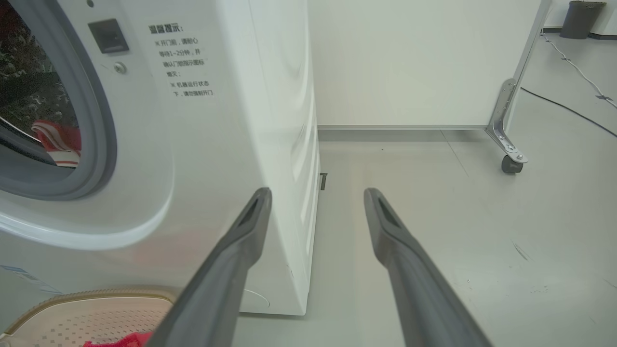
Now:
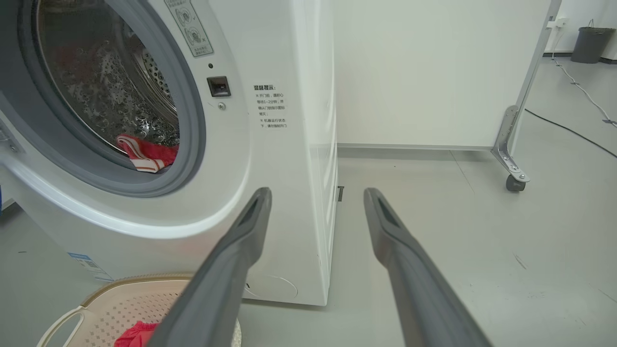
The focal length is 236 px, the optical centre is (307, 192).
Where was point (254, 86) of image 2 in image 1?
[150, 28]
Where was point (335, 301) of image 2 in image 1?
[316, 308]
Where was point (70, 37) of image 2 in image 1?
out of view
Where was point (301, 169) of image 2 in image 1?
[246, 157]
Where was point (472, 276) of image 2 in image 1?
[468, 271]
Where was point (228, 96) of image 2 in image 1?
[125, 51]
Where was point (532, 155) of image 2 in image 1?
[527, 133]
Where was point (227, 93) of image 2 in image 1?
[123, 47]
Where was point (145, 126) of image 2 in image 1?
hidden
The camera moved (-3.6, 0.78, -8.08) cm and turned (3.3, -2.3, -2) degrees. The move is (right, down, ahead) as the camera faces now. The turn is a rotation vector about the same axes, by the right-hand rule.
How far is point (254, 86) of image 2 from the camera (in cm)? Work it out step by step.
In image 1: (150, 28)
Lens distortion: small
Without the rotation = (150, 28) rotated by (-3.3, 2.3, 2) degrees = (174, 46)
Disparity in x = 174 − 254 = -80 px
Pixels from centre = 174 − 307 = -133 px
Depth = (focal length × move right − pixels from centre × move ahead) ÷ disparity = (236 × (-3.6) − (-133) × (-8.08)) ÷ (-80) = (-849.6 − 1074.64) ÷ (-80) = -1924.24 ÷ (-80) = 24.1 cm
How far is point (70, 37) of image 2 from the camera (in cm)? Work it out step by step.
In image 1: out of view, so can't triangulate
Depth by eye ≈ 42.7 cm
